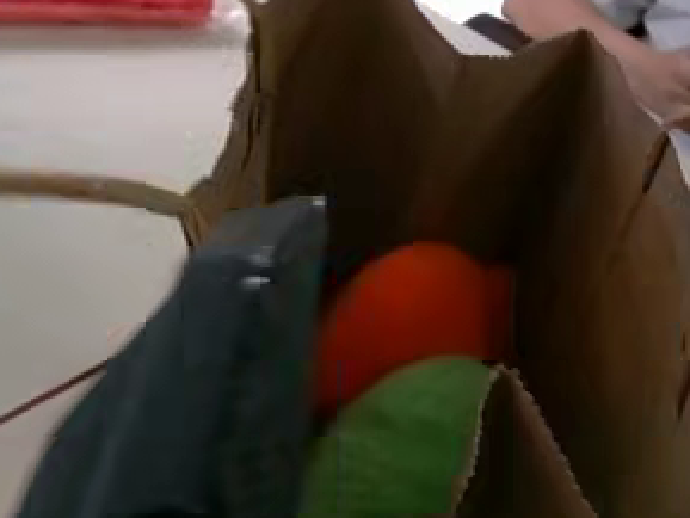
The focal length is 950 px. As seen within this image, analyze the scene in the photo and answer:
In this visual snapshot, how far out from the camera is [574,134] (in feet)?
0.865

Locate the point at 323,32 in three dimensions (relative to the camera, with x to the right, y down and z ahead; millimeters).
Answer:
(-6, -62, 254)

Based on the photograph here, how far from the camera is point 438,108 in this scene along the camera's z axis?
265mm

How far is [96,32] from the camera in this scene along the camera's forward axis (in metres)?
0.518

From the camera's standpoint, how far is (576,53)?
256 mm

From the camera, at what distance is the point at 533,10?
3.767 feet

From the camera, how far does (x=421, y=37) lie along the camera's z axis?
25.8cm

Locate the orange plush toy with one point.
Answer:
(409,313)

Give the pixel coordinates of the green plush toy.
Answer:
[390,454]

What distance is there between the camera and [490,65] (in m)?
0.258

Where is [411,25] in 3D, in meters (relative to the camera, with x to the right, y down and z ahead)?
(0.019, -0.065, 0.257)

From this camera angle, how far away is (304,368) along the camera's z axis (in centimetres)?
8.7

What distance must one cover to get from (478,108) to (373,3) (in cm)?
4.2
